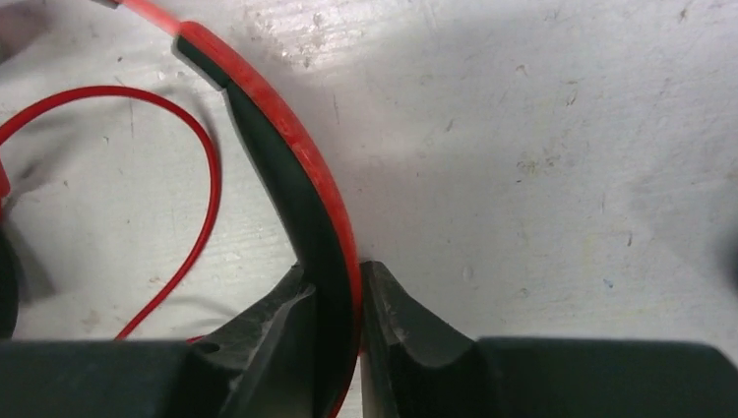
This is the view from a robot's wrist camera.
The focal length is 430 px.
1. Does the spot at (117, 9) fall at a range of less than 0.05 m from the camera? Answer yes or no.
No
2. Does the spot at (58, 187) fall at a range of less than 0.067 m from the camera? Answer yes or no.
No
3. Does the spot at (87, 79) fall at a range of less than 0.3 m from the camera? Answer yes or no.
Yes
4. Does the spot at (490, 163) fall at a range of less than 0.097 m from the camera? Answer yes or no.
No
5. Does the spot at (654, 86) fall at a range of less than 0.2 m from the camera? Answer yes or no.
Yes
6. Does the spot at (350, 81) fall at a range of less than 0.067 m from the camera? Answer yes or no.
No
